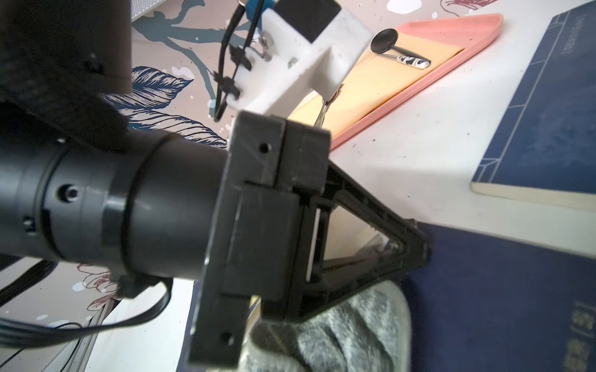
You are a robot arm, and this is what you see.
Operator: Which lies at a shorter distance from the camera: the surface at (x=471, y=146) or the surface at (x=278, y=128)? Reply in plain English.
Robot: Of the surface at (x=278, y=128) and the surface at (x=471, y=146), the one nearer the lens is the surface at (x=278, y=128).
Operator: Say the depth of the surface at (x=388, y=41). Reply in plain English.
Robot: In this image, the depth of the surface at (x=388, y=41) is roughly 30.1 centimeters.
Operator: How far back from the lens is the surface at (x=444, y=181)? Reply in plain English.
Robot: From the lens, the surface at (x=444, y=181) is about 15.5 centimeters away.
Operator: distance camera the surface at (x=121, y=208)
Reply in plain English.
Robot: The surface at (x=121, y=208) lies at roughly 6.9 centimeters from the camera.
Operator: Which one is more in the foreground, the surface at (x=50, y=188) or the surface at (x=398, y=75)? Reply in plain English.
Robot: When the surface at (x=50, y=188) and the surface at (x=398, y=75) are compared by distance to the camera, the closer is the surface at (x=50, y=188).
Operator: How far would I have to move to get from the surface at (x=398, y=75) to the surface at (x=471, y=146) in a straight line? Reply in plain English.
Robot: The Euclidean distance from the surface at (x=398, y=75) to the surface at (x=471, y=146) measures 15.6 centimeters.
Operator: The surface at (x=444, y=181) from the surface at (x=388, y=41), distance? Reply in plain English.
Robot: Taking depth into account, the surface at (x=444, y=181) and the surface at (x=388, y=41) are 24.8 centimeters apart.
